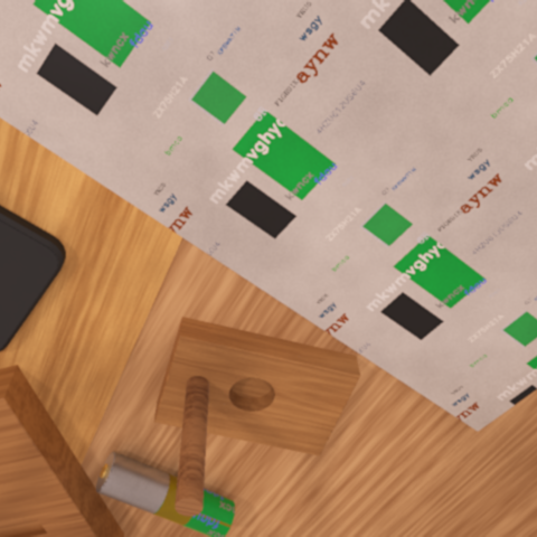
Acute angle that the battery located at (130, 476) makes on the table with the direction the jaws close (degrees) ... 31
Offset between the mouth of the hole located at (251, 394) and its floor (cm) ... 0.9
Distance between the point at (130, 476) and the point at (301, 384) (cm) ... 10.0
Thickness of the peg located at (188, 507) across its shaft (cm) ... 1.0
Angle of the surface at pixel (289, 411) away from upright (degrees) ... 90
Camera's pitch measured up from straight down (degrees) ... 33
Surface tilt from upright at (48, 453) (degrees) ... 1
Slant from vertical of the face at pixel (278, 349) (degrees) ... 0
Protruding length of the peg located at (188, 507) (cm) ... 6.5
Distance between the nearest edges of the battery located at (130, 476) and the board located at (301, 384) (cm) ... 3.6
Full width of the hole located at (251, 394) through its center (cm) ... 2.1
